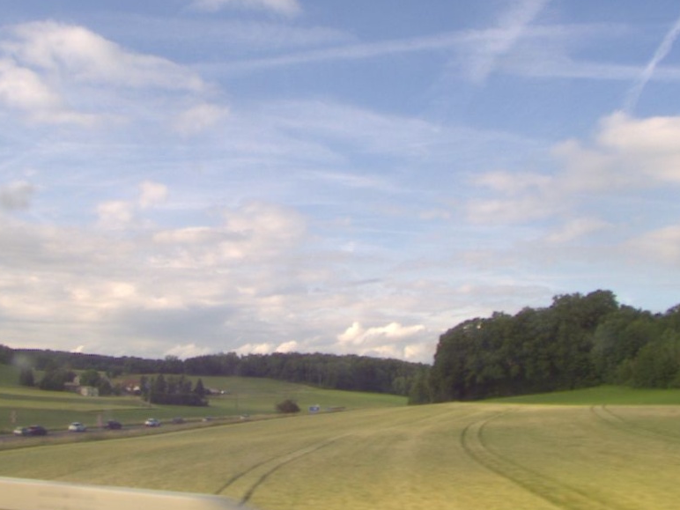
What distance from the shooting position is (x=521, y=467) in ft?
172

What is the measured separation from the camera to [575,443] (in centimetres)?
7275

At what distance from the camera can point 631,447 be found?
65.7 m

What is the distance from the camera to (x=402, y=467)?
55.1 meters

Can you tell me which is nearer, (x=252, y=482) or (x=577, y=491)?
(x=577, y=491)

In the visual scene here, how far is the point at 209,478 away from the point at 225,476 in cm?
238

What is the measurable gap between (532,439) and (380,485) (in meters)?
39.4

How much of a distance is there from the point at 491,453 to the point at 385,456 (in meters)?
8.29

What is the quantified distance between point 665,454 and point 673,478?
53.2ft

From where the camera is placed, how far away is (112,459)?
241ft

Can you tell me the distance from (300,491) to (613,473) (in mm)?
17291

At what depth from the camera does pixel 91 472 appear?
58.2 m

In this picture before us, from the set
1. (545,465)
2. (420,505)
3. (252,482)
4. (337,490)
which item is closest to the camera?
(420,505)

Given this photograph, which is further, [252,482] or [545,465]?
[545,465]

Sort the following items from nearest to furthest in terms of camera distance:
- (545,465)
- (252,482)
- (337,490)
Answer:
(337,490)
(252,482)
(545,465)

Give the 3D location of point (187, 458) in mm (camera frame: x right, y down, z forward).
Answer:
(-13275, 16876, 72886)

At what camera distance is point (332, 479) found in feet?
157

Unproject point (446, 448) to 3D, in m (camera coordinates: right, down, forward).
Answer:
(8.69, 15.48, 72.28)

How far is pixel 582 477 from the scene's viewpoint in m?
45.0

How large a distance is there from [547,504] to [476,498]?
331 cm

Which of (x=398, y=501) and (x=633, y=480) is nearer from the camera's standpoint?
(x=398, y=501)

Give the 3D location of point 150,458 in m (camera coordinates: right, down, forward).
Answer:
(-16.60, 16.97, 72.86)

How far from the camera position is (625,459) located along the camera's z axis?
185 feet
